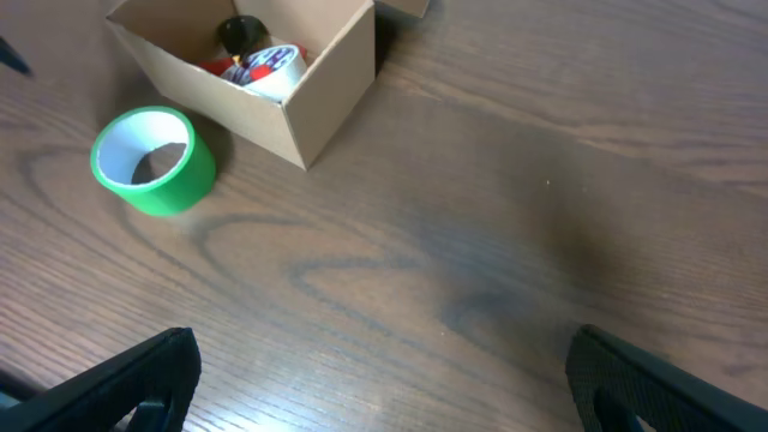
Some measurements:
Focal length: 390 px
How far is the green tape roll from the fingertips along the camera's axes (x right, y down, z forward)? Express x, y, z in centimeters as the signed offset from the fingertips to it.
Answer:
-21.4, -11.8, 27.0
